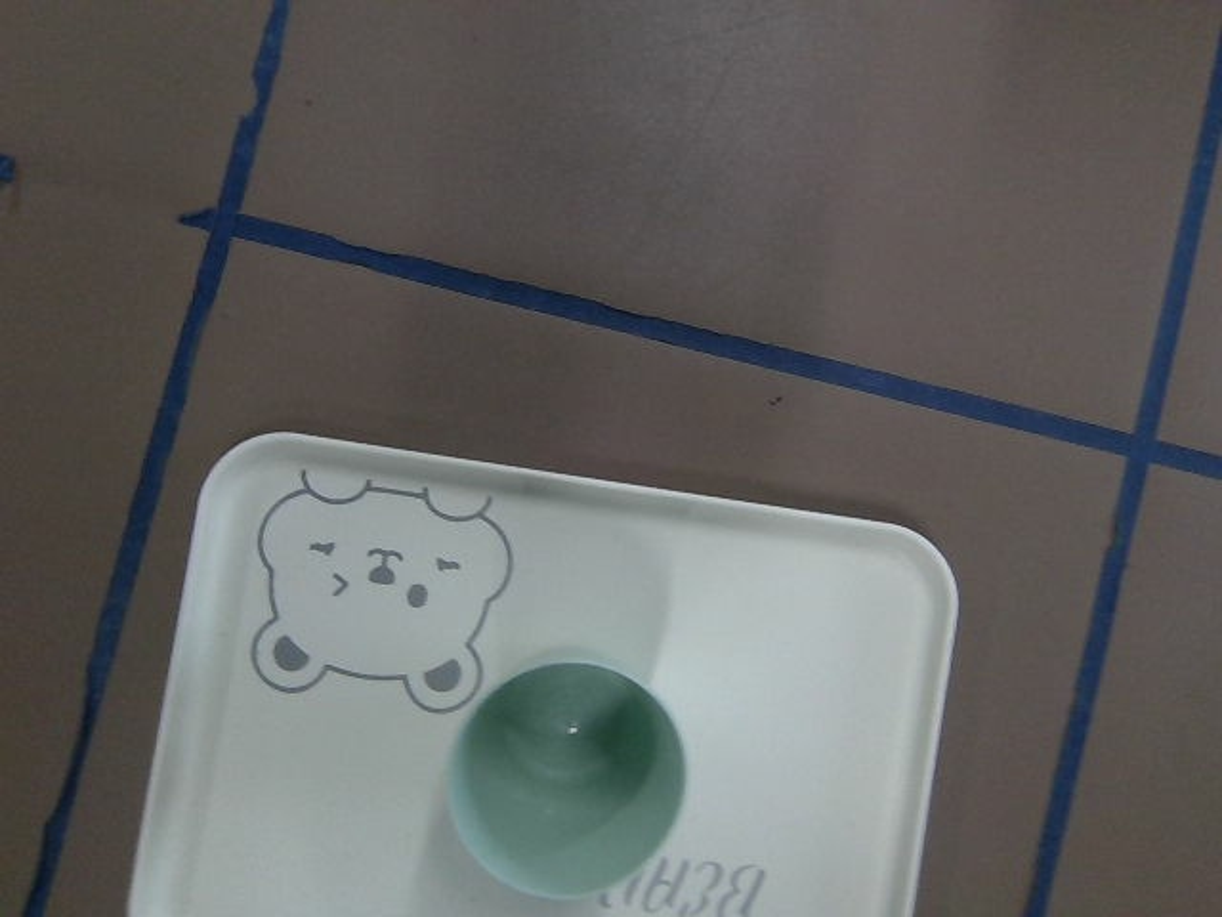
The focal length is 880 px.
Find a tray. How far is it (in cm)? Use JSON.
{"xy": [371, 583], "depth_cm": 36.0}
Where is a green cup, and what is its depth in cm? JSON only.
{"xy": [566, 765], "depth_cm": 35.4}
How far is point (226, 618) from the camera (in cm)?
35.4
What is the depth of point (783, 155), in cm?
37.8
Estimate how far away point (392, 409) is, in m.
0.36
